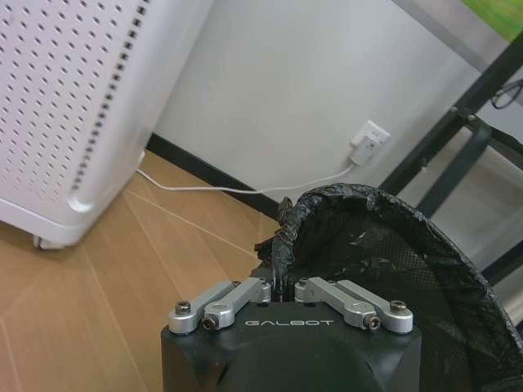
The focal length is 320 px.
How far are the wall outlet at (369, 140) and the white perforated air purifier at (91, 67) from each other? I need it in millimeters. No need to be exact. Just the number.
750
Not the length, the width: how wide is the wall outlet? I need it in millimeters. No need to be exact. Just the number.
81
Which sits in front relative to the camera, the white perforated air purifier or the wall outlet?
white perforated air purifier
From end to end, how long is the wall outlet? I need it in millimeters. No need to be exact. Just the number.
120
